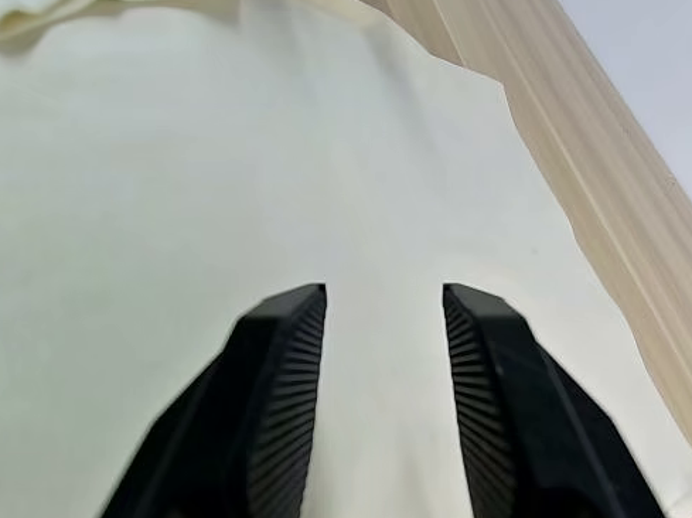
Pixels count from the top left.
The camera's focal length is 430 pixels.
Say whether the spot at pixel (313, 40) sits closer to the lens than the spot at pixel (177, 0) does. No
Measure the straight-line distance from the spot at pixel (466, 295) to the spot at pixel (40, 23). Roughly 6.8 inches
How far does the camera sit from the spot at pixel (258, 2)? Roughly 9.2 inches
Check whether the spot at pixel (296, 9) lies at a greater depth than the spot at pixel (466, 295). Yes
